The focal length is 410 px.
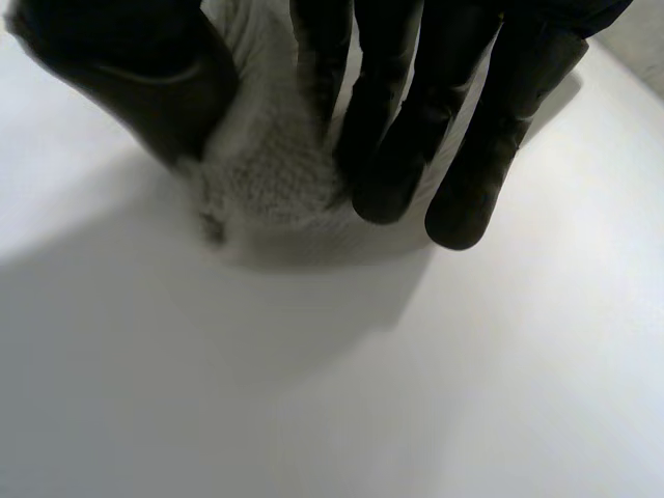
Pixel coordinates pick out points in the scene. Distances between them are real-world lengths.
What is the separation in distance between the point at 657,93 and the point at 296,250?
54.1 centimetres

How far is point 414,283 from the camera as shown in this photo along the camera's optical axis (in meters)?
0.283

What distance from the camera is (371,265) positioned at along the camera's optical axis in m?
0.279

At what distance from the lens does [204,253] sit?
25.5 cm

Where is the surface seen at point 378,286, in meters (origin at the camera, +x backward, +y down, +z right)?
(-0.275, 0.028, 0.033)

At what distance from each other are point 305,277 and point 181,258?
7.8cm

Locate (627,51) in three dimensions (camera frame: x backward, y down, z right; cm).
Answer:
(-51.3, -24.6, 37.9)

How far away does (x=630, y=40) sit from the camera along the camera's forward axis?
507 mm

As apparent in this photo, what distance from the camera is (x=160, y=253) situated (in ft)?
0.813

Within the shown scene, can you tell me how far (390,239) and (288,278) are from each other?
3.08 inches

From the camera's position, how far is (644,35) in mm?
498

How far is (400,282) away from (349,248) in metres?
0.043

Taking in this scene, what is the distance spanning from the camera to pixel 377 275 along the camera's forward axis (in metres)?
0.278

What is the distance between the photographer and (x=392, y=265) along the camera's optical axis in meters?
0.284

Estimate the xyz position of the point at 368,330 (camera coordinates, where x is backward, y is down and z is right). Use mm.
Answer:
(-263, 54, 26)

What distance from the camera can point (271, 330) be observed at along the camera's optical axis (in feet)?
0.814
